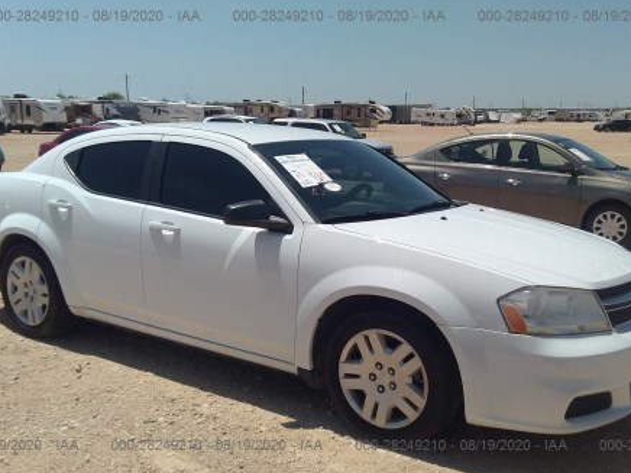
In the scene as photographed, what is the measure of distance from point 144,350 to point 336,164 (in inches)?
78.8

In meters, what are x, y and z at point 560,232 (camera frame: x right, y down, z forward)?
(1.52, -0.03, 4.30)

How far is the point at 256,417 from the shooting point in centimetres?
404

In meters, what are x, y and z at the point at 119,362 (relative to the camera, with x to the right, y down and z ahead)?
(-1.36, 0.88, 4.90)

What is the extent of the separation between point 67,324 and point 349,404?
2.50m

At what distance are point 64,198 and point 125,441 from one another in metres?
1.99

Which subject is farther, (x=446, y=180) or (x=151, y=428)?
(x=446, y=180)

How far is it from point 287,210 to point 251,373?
1.31 meters

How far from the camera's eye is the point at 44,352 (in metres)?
5.08

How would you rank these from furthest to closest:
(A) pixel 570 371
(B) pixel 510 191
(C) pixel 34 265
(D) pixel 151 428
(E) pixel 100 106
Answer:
(E) pixel 100 106
(B) pixel 510 191
(C) pixel 34 265
(D) pixel 151 428
(A) pixel 570 371

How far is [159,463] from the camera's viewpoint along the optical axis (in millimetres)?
3527

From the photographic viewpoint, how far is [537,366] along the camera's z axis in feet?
10.5

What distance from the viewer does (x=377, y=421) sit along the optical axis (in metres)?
3.65

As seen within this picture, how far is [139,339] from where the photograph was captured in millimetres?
5424

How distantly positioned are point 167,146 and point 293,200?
1129 mm

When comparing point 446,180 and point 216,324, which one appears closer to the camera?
point 216,324

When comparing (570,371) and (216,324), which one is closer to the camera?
(570,371)

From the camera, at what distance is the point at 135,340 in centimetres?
538

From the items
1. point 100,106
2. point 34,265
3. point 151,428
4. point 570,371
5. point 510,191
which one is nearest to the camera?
point 570,371

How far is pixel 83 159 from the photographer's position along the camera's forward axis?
5.11 meters

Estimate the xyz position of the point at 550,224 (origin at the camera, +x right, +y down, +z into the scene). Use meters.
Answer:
(1.54, -0.08, 4.54)

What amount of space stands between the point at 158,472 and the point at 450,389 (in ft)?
4.92

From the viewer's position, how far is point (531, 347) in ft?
10.6
